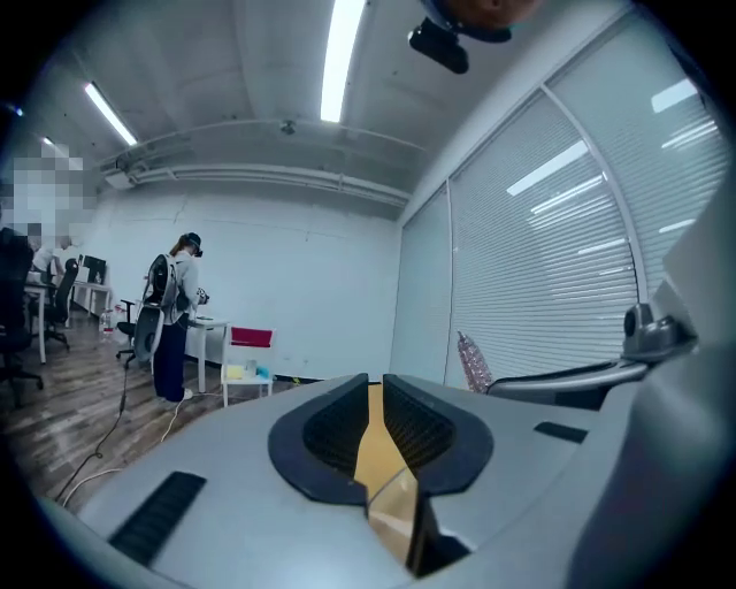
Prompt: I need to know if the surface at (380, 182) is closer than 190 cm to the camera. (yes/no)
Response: No

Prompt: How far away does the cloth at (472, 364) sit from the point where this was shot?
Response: 12 cm

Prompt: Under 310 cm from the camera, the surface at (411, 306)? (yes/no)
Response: Yes

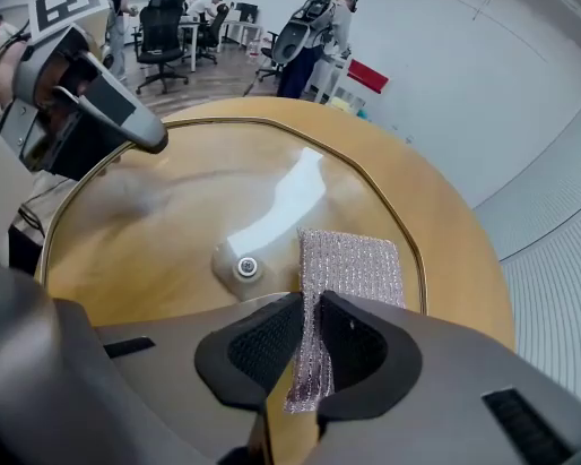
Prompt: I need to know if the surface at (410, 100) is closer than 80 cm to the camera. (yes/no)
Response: No

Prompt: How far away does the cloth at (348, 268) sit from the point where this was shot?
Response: 12 cm

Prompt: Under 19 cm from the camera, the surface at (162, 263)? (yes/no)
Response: Yes

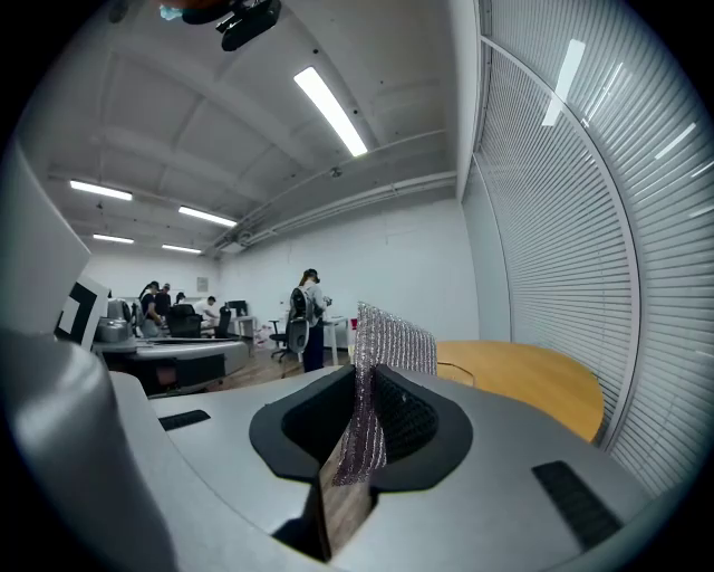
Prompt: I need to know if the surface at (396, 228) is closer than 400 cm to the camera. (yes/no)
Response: Yes

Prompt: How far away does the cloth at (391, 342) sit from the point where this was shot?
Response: 12 cm

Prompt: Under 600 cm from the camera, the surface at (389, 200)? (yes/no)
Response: Yes

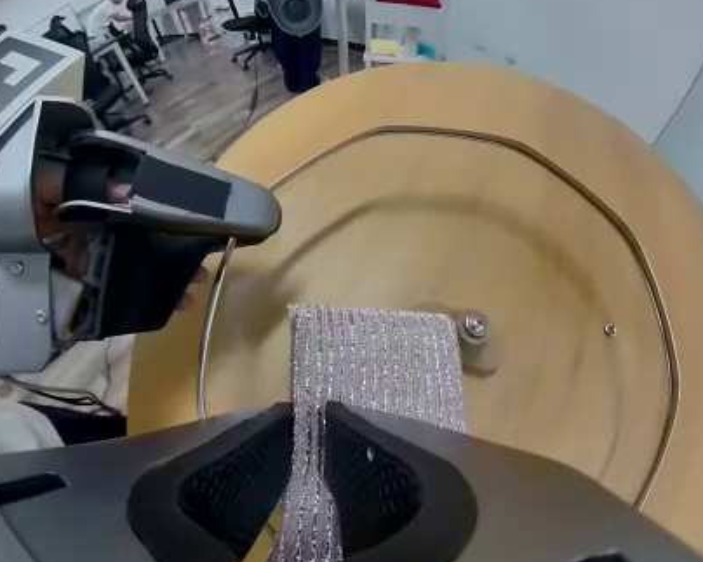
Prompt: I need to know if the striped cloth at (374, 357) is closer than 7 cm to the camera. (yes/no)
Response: No

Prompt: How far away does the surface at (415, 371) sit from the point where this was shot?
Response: 12 cm

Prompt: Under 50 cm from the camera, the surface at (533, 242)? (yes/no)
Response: Yes

